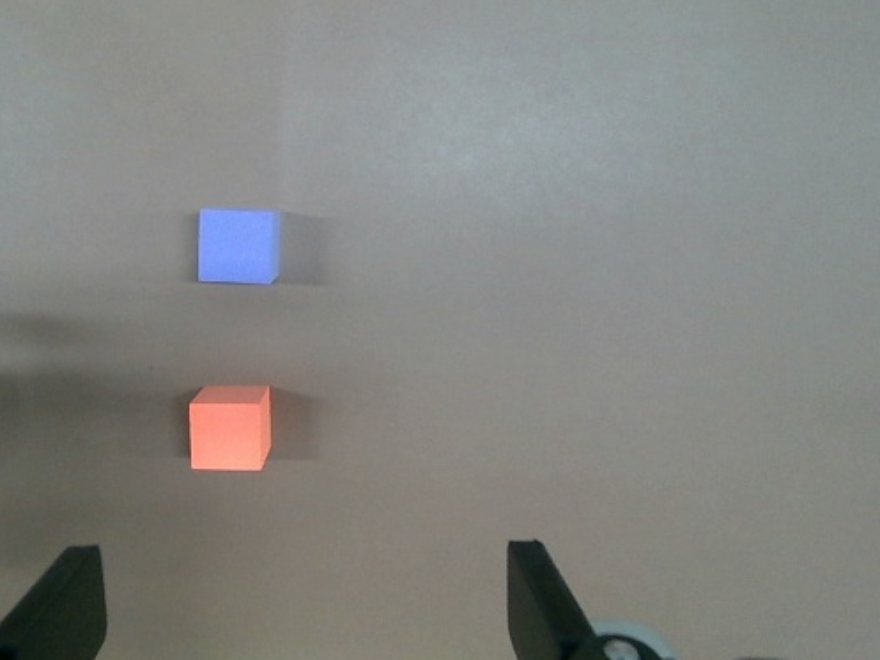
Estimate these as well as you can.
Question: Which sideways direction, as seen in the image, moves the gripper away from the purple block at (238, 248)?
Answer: Right.

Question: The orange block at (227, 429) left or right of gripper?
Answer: Left.

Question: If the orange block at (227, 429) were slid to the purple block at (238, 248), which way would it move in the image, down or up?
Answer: Up.

